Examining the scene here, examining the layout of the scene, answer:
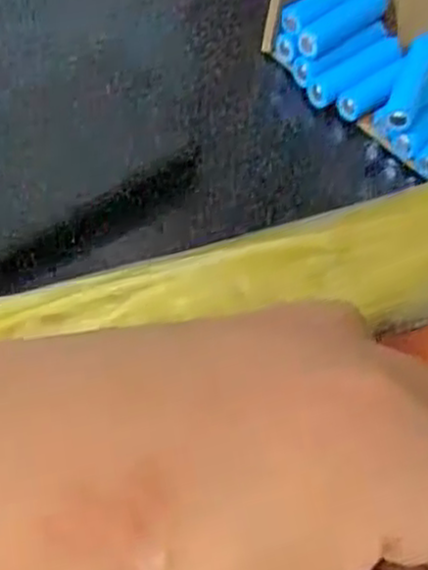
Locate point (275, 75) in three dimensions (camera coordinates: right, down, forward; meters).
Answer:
(0.030, -0.104, 0.416)

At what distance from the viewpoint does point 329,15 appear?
1.266ft

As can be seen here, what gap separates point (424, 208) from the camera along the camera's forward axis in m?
0.22

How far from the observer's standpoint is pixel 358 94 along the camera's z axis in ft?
1.28

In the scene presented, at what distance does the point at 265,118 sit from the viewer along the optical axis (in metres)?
0.43

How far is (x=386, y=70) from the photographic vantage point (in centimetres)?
39.2

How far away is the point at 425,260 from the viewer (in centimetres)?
20.8

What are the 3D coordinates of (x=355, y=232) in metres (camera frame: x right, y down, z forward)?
(0.037, -0.013, 0.212)

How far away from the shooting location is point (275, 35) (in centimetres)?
40.4

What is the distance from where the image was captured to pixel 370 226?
212 mm

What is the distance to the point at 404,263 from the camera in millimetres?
207

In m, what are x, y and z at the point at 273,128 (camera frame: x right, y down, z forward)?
(0.031, -0.081, 0.434)
